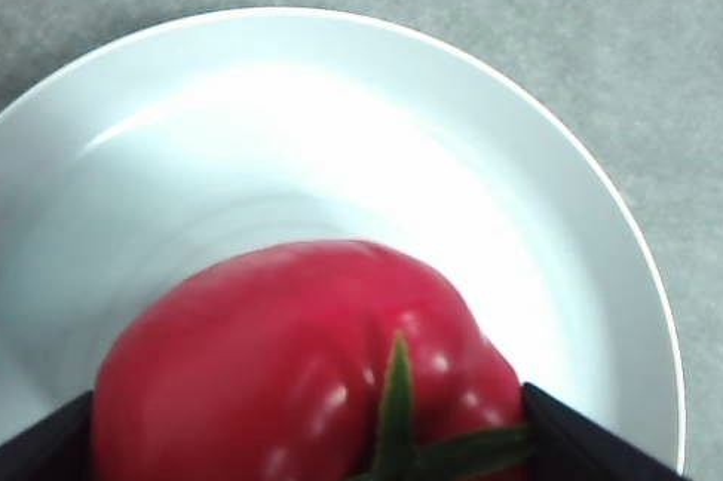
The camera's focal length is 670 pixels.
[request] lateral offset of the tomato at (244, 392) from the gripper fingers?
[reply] 1.1 centimeters to the left.
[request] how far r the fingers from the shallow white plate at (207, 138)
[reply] 7.8 centimeters.
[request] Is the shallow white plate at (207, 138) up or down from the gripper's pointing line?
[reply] Up.
